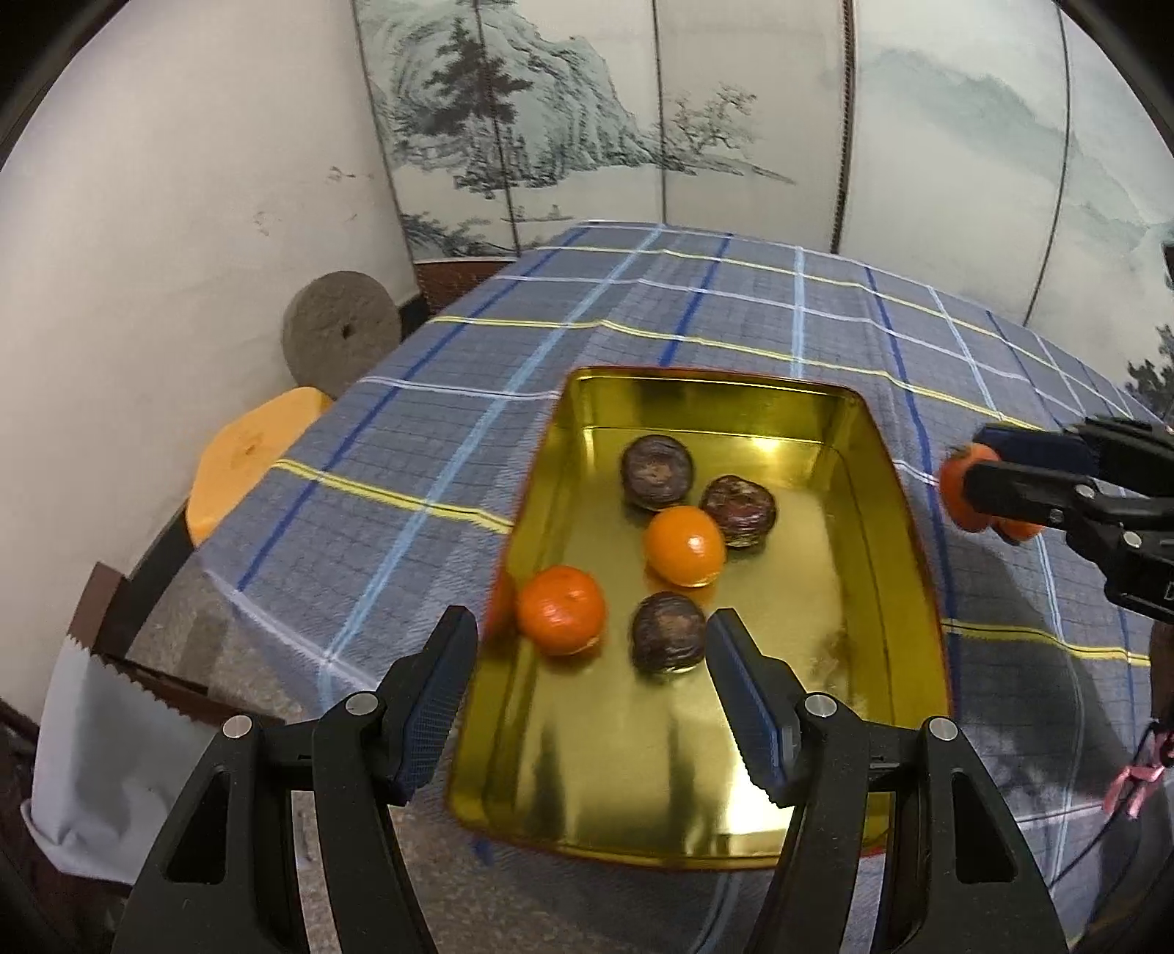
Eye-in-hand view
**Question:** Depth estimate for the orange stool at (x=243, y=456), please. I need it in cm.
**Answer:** around 57.1 centimetres

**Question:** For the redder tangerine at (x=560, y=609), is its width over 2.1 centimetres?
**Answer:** yes

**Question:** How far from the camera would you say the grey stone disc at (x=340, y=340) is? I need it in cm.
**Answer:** around 129.1 centimetres

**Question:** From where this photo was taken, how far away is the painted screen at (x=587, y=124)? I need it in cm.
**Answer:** around 89.4 centimetres

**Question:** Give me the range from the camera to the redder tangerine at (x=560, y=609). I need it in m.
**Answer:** around 0.175 metres

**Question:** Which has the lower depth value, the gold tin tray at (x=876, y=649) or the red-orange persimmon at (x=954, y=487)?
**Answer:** the red-orange persimmon

